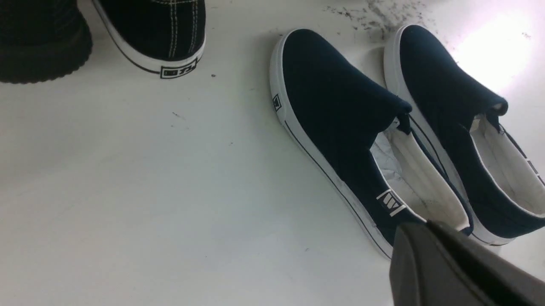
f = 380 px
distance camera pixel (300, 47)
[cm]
The depth is 40.5 centimetres.

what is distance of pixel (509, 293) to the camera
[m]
0.084 metres, roughly.

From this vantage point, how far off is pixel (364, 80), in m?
It's about 0.375 metres away.

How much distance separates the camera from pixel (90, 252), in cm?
About 31.1 centimetres.

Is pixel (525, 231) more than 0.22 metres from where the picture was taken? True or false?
true

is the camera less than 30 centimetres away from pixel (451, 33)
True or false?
false

